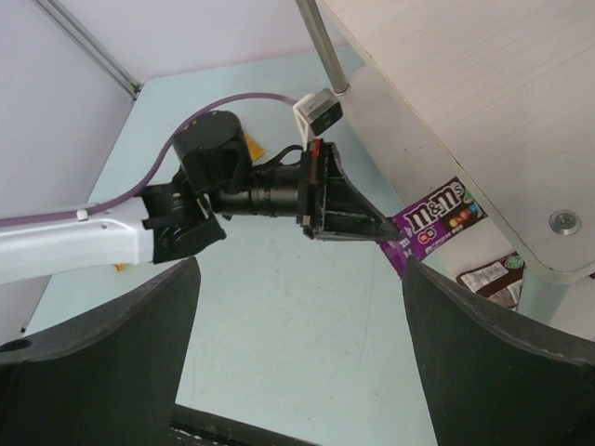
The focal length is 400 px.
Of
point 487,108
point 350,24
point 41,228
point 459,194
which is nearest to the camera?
point 487,108

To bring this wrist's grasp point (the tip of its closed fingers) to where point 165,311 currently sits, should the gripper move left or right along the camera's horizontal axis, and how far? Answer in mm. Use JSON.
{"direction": "left", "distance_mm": 37}

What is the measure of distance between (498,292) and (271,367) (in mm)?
316

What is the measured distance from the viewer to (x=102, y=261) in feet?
1.267

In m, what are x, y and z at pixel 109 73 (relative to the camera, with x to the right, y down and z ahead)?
(-0.481, -0.381, 1.024)

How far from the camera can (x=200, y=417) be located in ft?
1.872

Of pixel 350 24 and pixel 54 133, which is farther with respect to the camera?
pixel 54 133

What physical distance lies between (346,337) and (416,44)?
0.394 metres

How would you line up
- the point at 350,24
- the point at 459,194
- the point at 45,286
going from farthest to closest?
the point at 45,286, the point at 459,194, the point at 350,24

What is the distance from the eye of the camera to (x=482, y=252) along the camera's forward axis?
45.6 centimetres

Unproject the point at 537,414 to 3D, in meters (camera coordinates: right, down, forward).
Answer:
(0.040, 0.032, 0.066)

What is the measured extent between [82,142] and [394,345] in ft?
2.846

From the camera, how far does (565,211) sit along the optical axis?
0.568ft

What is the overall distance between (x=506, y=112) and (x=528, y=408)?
177mm

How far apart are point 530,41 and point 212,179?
0.290 metres

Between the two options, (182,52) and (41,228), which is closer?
(41,228)

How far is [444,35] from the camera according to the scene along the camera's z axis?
24.5 cm

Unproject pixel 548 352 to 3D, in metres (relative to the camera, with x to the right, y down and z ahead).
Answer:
(0.043, 0.022, 0.067)

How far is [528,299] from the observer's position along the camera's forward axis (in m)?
0.248

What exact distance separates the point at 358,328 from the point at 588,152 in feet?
1.319

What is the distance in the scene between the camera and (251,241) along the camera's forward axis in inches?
26.50

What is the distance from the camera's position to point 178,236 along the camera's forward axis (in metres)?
0.410

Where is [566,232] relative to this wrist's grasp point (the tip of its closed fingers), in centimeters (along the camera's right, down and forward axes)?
(11.5, -1.3, 2.0)

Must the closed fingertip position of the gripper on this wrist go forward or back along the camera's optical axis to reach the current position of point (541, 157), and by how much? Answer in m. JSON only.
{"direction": "forward", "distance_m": 0.038}

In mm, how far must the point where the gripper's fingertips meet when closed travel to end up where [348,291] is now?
432

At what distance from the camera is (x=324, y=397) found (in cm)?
51.7

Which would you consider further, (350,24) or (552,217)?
(350,24)
